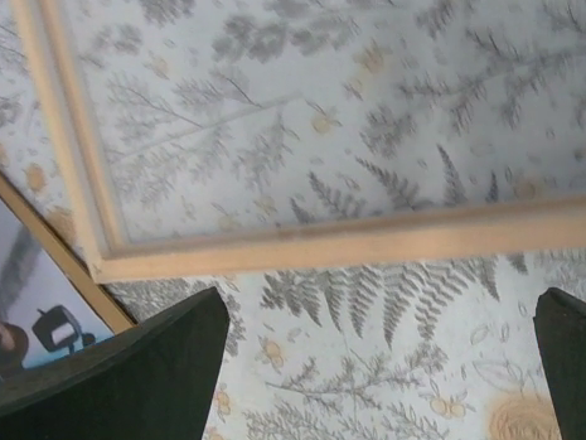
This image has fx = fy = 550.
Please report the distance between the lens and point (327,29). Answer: Depth: 266 mm.
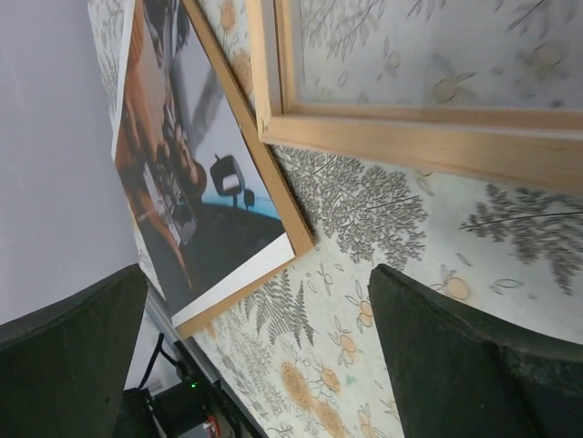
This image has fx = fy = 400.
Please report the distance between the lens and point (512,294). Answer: Depth: 151 mm.
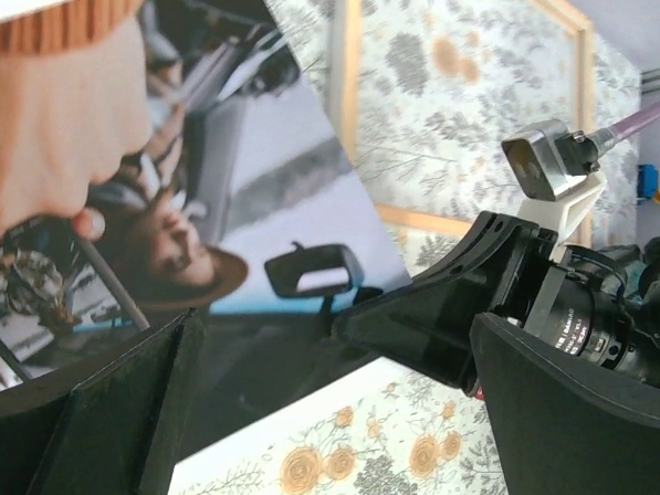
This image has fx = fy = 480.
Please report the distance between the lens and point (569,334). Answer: Depth: 254 mm.
